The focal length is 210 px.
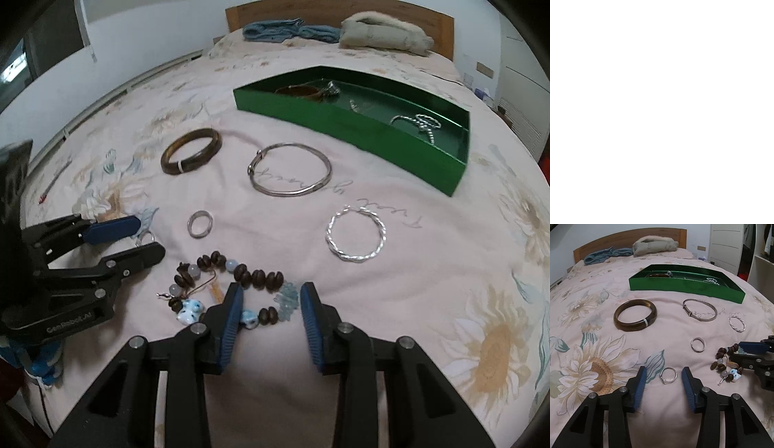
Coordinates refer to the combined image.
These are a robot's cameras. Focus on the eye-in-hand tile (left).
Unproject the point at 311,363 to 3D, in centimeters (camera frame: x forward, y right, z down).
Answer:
(8.6, 1.9, 6.3)

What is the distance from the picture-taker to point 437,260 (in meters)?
0.101

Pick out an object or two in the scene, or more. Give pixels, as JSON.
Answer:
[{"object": "bead bracelet", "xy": [259, 280]}, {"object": "small ring", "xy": [145, 237]}]

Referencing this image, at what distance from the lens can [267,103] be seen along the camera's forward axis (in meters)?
0.227

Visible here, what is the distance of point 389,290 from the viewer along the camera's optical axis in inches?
3.91

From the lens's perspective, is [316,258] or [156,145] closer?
[316,258]

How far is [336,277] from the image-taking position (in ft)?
0.362

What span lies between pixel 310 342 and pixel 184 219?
12.3 centimetres

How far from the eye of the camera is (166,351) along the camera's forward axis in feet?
0.212

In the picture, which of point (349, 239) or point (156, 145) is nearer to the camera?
point (349, 239)

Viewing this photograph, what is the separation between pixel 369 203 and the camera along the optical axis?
0.136m

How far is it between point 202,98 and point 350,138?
0.319 m

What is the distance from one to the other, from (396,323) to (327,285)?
1.73 inches

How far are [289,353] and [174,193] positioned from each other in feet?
0.518

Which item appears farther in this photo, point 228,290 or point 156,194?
point 156,194

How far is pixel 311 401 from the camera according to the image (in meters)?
0.074

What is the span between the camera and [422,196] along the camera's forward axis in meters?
0.131

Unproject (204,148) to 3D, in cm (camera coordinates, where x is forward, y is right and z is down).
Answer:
(19.4, -6.8, -8.4)
